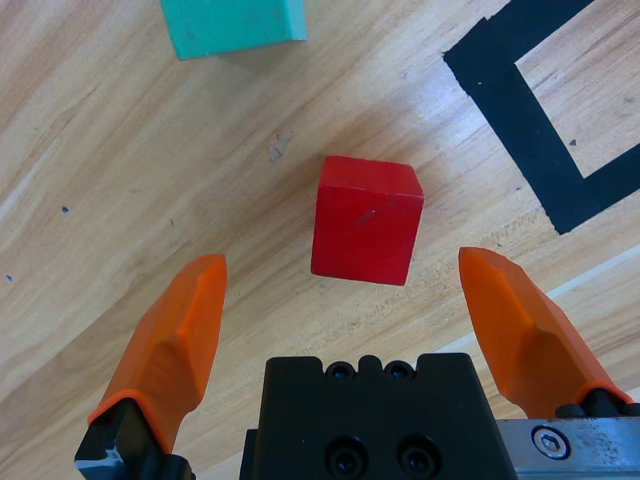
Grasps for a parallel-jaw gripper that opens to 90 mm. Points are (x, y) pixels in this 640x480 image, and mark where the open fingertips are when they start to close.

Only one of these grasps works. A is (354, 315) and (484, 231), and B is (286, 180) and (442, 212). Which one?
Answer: B

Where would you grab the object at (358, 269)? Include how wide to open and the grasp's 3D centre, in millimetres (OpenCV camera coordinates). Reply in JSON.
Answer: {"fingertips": [[296, 201], [431, 214]], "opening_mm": 62, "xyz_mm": [20, -16, 179]}

